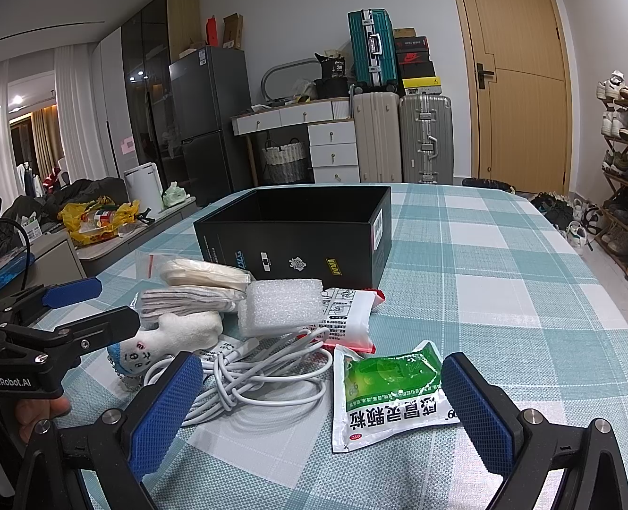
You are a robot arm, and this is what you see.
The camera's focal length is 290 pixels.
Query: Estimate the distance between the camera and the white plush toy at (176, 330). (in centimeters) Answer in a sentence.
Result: The camera is 18.1 cm from the white plush toy at (176, 330).
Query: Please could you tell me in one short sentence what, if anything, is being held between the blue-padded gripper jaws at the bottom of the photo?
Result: The jaws are open and don't appear to be holding anything.
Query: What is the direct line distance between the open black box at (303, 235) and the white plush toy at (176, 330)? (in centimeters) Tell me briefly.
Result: About 12.2 cm apart.
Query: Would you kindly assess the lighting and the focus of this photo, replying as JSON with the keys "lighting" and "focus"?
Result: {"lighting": "bright indoor light", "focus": "mostly clear"}
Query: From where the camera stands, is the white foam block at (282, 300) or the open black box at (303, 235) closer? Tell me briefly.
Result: the white foam block
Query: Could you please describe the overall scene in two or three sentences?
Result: A table with a blue and white checked cloth holds an open black box, with a pile of small items in front of it, including a white cable, a white foam block and a green and white packet. Behind the table are stacked suitcases, a white dressing table with drawers, a dark fridge and a wooden door. Shoes sit on a rack and on the floor at the right.
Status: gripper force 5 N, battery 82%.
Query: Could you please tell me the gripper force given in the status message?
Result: 5 N
